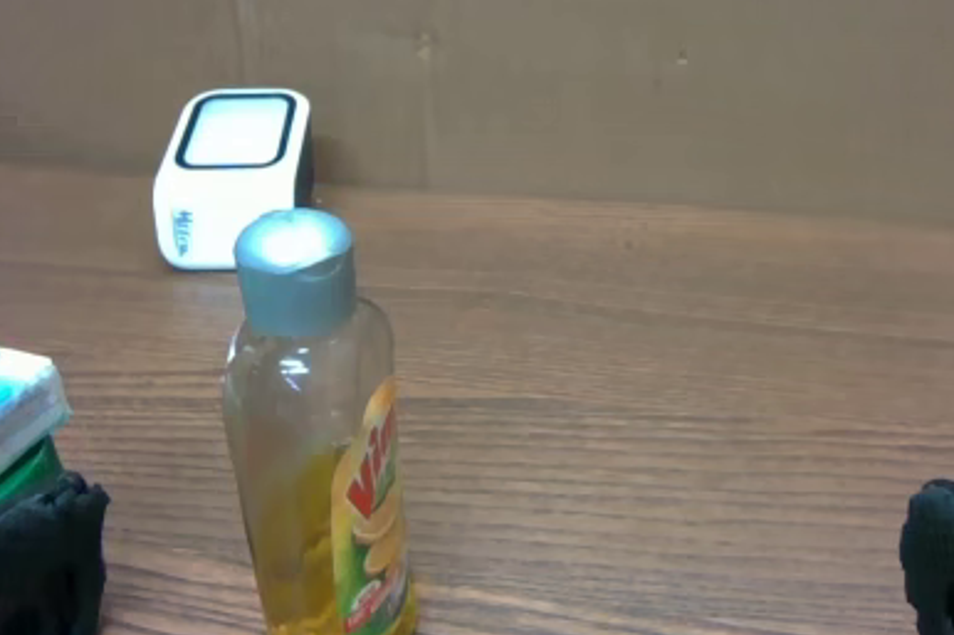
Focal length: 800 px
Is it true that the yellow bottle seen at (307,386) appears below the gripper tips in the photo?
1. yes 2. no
2.
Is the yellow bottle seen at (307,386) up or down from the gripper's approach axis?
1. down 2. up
1.
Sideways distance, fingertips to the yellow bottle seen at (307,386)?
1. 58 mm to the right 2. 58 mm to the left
2.
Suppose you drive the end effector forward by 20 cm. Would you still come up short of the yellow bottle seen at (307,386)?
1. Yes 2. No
2.
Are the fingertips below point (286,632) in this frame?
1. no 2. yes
1.
